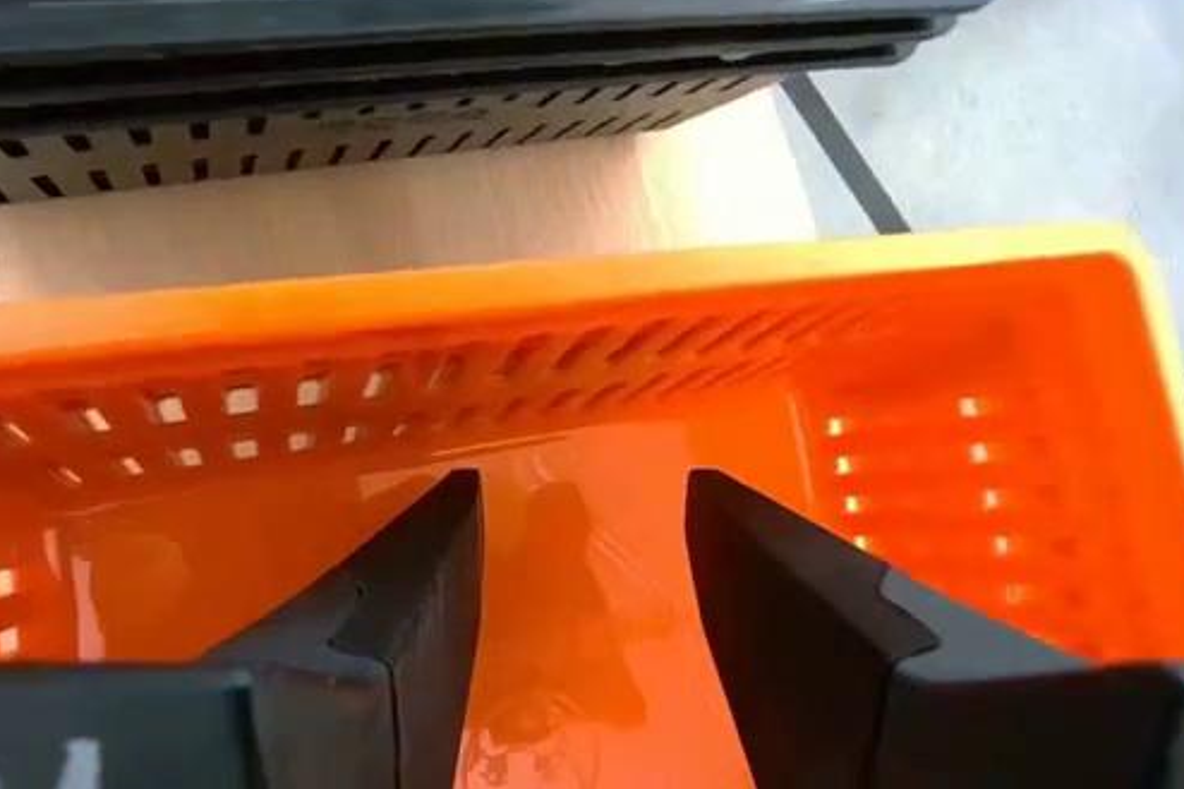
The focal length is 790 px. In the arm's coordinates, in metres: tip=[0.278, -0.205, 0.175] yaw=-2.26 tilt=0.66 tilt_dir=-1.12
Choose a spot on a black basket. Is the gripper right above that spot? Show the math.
Black basket: pixel (8, 63)
Going straight down, the gripper lands at: (520, 510)
Error right in the image: about -0.070 m
Error up in the image: about 0.036 m
Image right, in the arm's axes = (cos(yaw), sin(yaw)) = (cos(-2.26), sin(-2.26)) = (-0.636, -0.772)
Image up, in the arm's axes = (-sin(yaw), cos(yaw)) = (0.772, -0.636)
Move = error right * image right + error up * image up = -0.070 * (-0.636, -0.772) + 0.036 * (0.772, -0.636) = (0.072, 0.031) m
New position = tip + move = (0.278, -0.205) + (0.072, 0.031) = (0.350, -0.174) m
Length of the move = sqrt(0.072^2 + 0.031^2) = 0.078 m
Lined up (within 0.02 m)? 0.078 >= 0.02, so no
